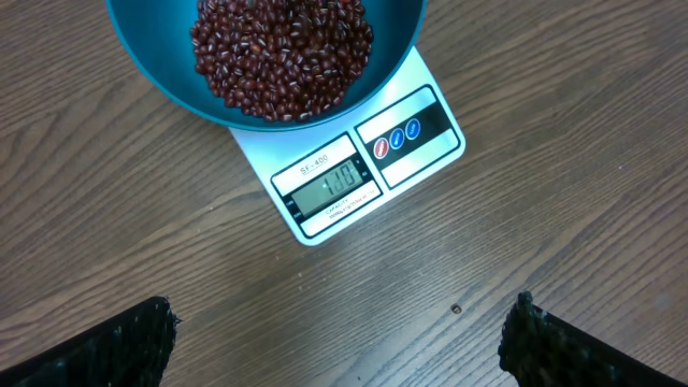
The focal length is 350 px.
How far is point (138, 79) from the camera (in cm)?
27.4
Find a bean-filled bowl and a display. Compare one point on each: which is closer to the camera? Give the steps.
Bean-filled bowl: at (269, 65), depth ≈ 22.3 cm
Display: at (330, 186), depth ≈ 26.5 cm
Comparison: 22.3 < 26.5
Closer: bean-filled bowl
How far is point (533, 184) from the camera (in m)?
0.294
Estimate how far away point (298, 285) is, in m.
0.280
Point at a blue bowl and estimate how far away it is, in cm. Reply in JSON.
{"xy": [154, 23], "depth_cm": 20.5}
